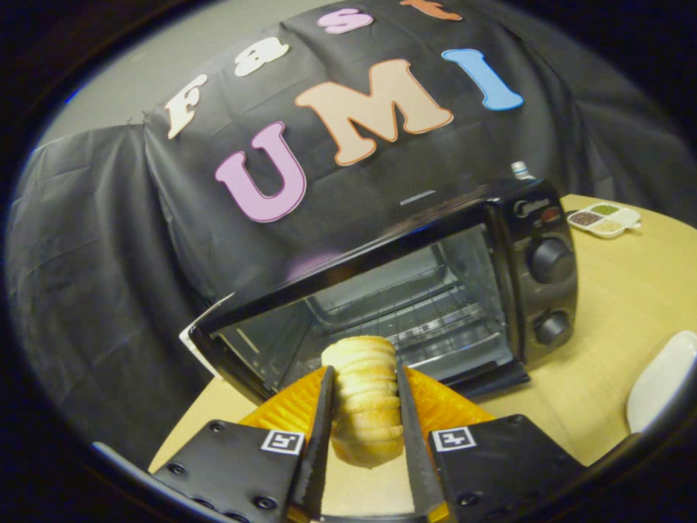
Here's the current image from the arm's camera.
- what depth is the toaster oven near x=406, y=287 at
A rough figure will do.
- about 16 in
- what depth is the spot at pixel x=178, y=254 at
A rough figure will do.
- about 30 in
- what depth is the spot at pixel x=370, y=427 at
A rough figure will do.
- about 4 in
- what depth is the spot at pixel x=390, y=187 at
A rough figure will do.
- about 24 in
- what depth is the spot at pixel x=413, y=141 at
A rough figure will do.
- about 22 in
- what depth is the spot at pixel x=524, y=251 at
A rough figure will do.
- about 5 in
